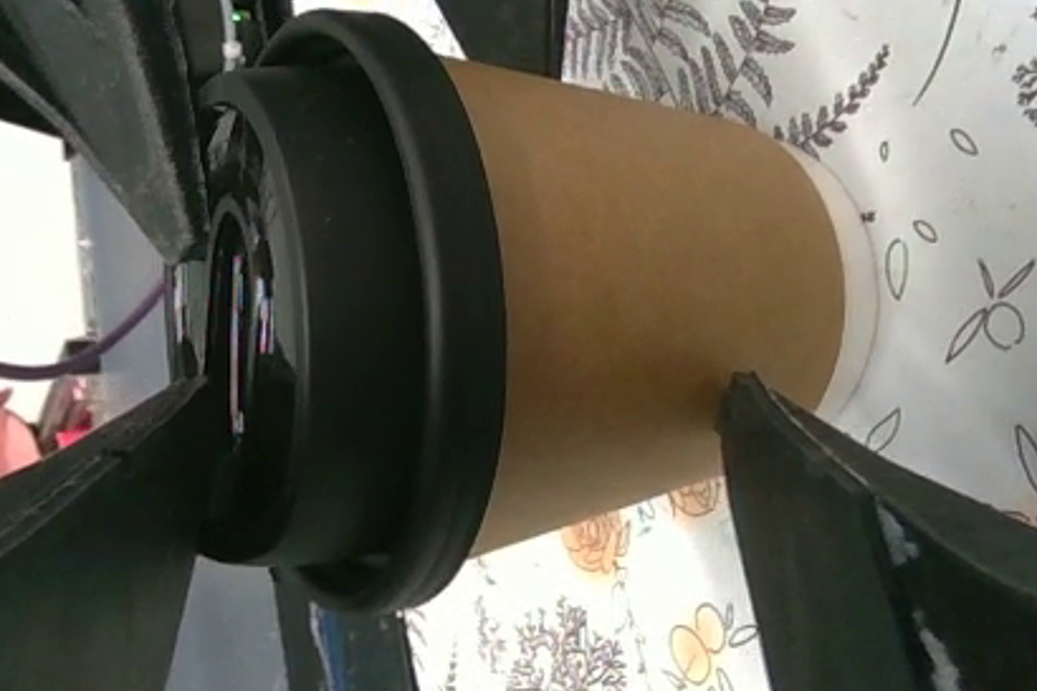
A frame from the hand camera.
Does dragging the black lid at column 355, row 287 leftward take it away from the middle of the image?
yes
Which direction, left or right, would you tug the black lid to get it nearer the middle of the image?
right
